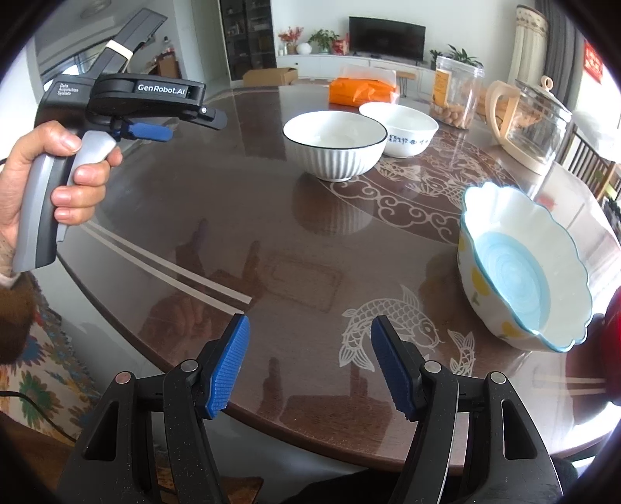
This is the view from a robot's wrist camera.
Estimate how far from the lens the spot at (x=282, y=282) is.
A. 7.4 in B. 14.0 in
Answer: A. 7.4 in
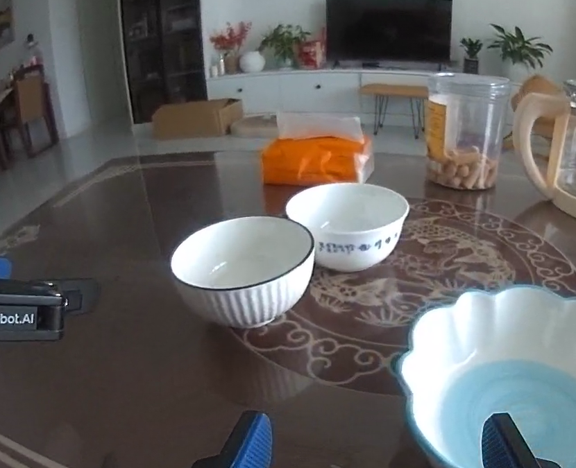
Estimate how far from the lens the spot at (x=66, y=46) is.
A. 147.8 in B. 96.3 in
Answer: A. 147.8 in
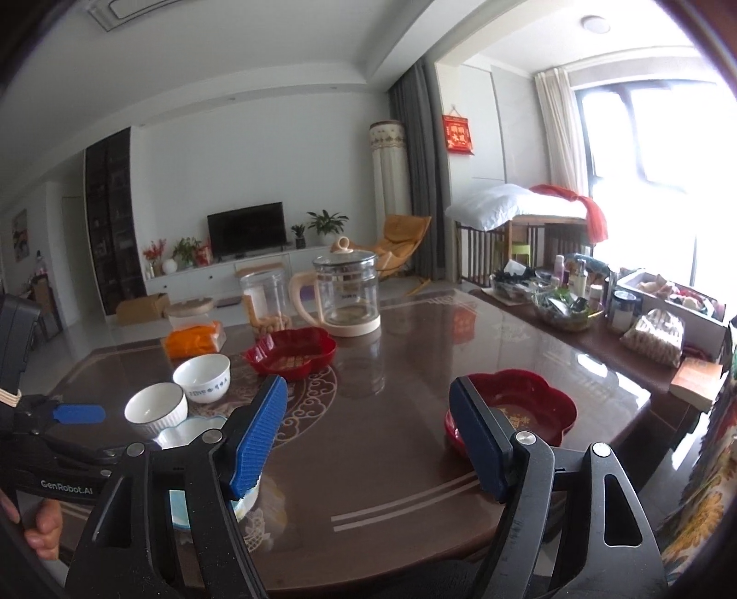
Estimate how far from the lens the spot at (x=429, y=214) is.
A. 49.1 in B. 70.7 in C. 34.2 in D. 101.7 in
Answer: D. 101.7 in
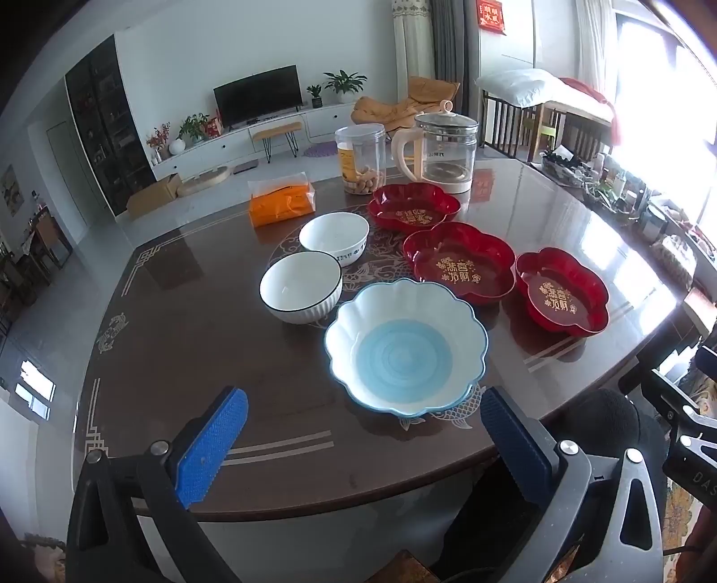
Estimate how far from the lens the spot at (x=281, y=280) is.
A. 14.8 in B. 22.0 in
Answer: A. 14.8 in
